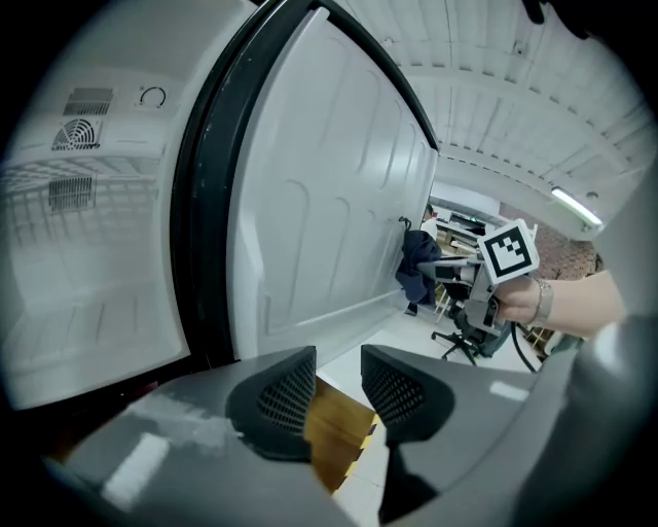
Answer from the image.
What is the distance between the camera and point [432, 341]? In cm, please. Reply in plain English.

The camera is separated from point [432, 341] by 153.7 centimeters.

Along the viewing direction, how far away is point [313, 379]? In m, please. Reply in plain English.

In camera coordinates, point [313, 379] has a depth of 0.088 meters.

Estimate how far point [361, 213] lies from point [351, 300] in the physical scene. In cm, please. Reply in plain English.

The 3D distance between point [351, 300] and point [361, 213] comes to 13.3 centimeters.

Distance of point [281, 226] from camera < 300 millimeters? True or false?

true

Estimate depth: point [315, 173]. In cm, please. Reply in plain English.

The range from the camera to point [315, 173] is 12.7 centimeters.

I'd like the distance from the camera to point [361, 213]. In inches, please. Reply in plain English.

Relative to the camera, point [361, 213] sits at a depth of 7.6 inches.

